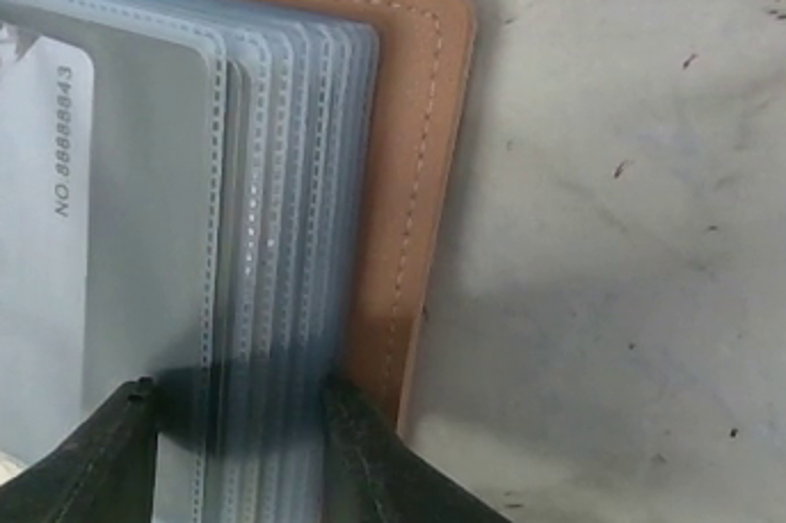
Is moving the gripper left a move toward the brown card holder at column 421, row 19? -> No.
If the camera-carrying gripper advances 0.49 inches, do the fingertips travel past the point even with the brown card holder at column 421, row 19? -> No.
